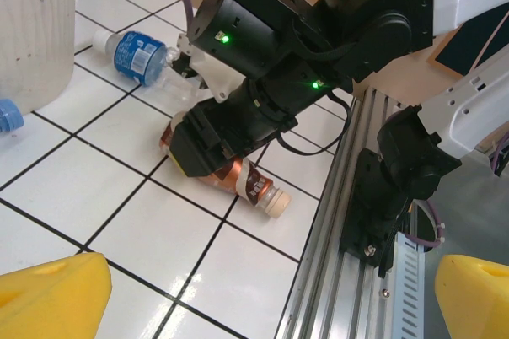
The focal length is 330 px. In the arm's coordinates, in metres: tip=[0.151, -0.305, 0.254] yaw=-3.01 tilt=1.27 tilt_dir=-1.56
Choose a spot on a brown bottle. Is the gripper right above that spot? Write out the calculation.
Brown bottle: pixel (238, 177)
Going straight down, the gripper lands: below the picture
Offset right in the picture ~ 0.035 m
Offset up in the picture ~ 0.196 m
Picture right, in the arm's axes = (cos(yaw), sin(yaw)) = (cos(-3.01), sin(-3.01)) = (-0.991, -0.131)
Picture up, in the arm's axes = (-sin(yaw), cos(yaw)) = (0.131, -0.991)
Move = offset right * picture right + offset up * picture up = 0.035 * (-0.991, -0.131) + 0.196 * (0.131, -0.991) = (-0.009, -0.199) m
New position = tip + move = (0.151, -0.305) + (-0.009, -0.199) = (0.142, -0.504) m
Distance to move = sqrt((-0.009)**2 + (-0.199)**2) = 0.199 m
Lined up (within 0.02 m)? 0.199 >= 0.02, so no
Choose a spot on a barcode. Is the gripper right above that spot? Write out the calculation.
Barcode: pixel (141, 56)
Going straight down, the gripper lands: below the picture
Offset right in the picture ~ -0.112 m
Offset up in the picture ~ 0.346 m
Picture right, in the arm's axes = (cos(yaw), sin(yaw)) = (cos(-3.01), sin(-3.01)) = (-0.991, -0.131)
Picture up, in the arm's axes = (-sin(yaw), cos(yaw)) = (0.131, -0.991)
Move = offset right * picture right + offset up * picture up = -0.112 * (-0.991, -0.131) + 0.346 * (0.131, -0.991) = (0.156, -0.328) m
New position = tip + move = (0.151, -0.305) + (0.156, -0.328) = (0.307, -0.633) m
Distance to move = sqrt(0.156**2 + (-0.328)**2) = 0.363 m
Lined up (within 0.02 m)? 0.363 >= 0.02, so no
